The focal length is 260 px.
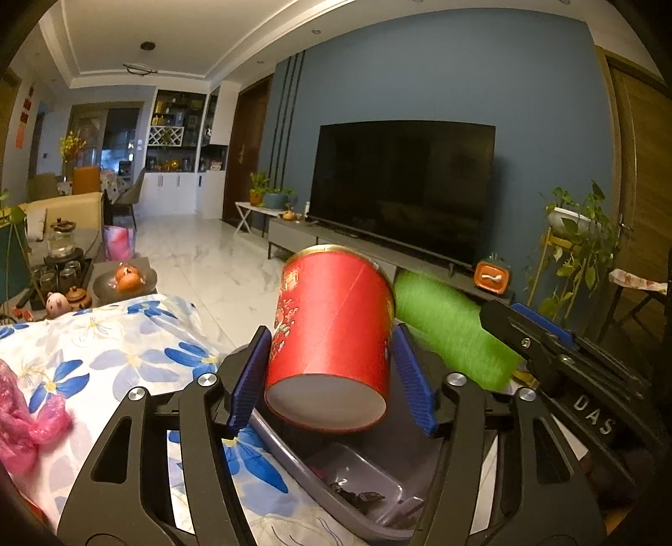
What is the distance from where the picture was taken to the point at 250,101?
10.641ft

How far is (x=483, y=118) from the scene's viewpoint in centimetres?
123.6

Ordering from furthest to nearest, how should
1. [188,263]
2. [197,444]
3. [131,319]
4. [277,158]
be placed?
[277,158]
[188,263]
[131,319]
[197,444]

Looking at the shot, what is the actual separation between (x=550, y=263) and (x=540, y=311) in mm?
476

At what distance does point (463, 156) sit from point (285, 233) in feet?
4.93

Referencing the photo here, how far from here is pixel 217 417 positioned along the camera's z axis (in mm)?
62

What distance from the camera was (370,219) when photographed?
1807 mm

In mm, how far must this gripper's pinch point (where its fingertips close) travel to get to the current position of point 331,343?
36

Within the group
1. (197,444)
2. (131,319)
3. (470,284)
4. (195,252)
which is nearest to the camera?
(197,444)

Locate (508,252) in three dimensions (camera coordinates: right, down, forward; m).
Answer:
(1.058, -0.094, 1.292)

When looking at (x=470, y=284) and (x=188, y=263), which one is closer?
(x=470, y=284)

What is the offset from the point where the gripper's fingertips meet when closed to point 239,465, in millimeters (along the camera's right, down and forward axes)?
(-71, 113, 9)

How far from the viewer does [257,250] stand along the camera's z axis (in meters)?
2.60

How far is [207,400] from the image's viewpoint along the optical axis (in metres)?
0.07

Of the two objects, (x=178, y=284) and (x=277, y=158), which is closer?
(x=178, y=284)

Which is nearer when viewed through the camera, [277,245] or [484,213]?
[484,213]

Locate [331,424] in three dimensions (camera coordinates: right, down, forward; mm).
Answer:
(-1, 73, 103)

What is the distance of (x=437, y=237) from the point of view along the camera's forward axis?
4.786 feet

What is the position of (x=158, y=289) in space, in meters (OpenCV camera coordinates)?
(-1.249, 0.152, 1.504)

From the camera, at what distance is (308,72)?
227.7 centimetres

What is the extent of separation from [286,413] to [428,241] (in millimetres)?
1554

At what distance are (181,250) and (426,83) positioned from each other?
270.8 centimetres

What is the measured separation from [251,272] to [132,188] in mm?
2361

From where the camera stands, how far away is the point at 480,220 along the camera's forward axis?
1.25m

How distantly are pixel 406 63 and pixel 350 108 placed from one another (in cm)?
67.5

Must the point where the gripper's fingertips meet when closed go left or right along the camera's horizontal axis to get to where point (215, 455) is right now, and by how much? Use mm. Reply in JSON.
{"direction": "left", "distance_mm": 29}

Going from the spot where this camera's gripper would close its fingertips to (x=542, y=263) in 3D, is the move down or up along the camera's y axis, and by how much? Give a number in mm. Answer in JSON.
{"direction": "up", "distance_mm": 57}
